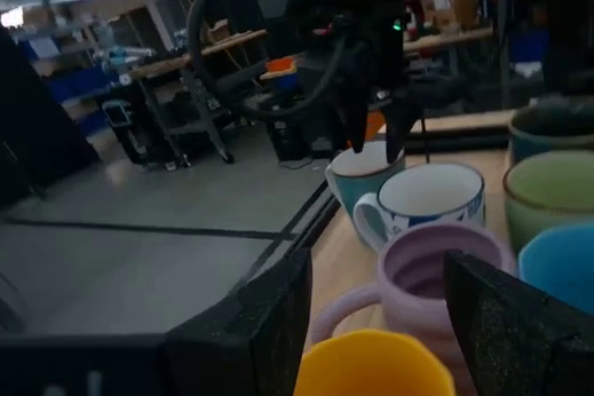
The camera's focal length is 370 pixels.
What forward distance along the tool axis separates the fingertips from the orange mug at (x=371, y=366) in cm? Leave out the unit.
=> 6.4
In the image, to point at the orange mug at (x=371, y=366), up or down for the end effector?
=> down
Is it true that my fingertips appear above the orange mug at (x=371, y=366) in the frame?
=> yes
